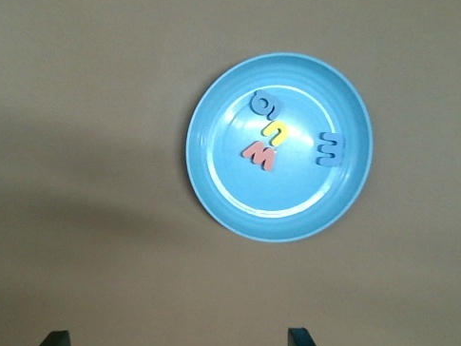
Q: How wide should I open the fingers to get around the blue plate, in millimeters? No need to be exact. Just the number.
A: 198
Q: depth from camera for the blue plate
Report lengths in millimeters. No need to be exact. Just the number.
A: 403
